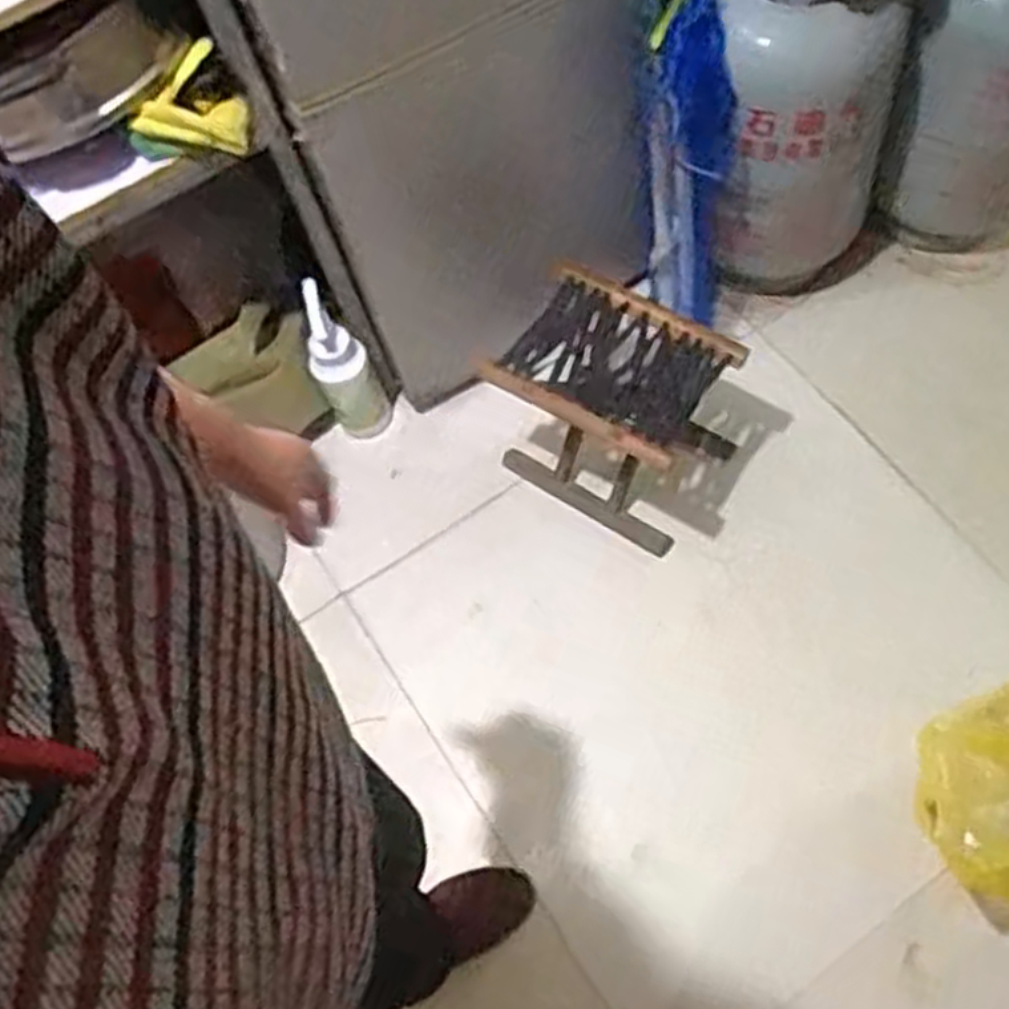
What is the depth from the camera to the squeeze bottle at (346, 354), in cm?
152.9
